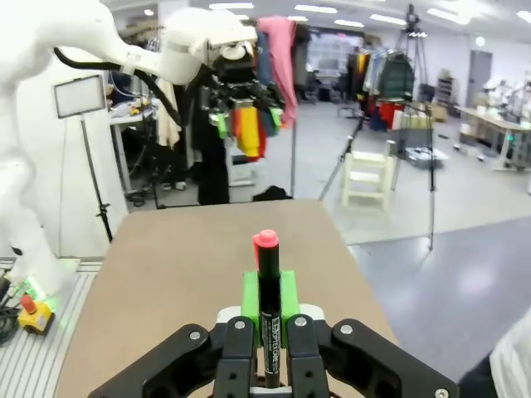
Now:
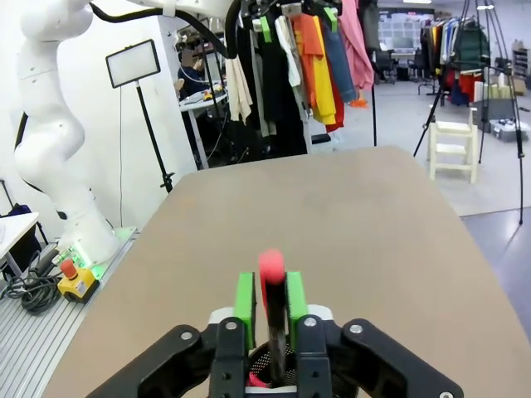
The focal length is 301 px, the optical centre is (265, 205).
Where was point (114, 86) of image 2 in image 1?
[59, 117]
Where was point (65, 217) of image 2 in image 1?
[20, 253]
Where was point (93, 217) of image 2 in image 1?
[45, 253]
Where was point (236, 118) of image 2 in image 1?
[164, 144]
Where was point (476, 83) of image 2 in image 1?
[396, 111]
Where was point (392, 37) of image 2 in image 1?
[319, 58]
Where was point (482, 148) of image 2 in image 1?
[397, 175]
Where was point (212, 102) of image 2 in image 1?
[139, 118]
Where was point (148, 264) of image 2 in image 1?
[113, 308]
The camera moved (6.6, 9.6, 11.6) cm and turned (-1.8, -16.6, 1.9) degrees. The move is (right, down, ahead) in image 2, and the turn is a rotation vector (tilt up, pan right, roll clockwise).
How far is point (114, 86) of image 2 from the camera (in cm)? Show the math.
In image 1: (59, 117)
Lens distortion: too large to triangulate
Depth by eye ≈ 90.1 cm
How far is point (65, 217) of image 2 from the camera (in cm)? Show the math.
In image 1: (20, 253)
Lens distortion: too large to triangulate
Depth by eye ≈ 67.9 cm
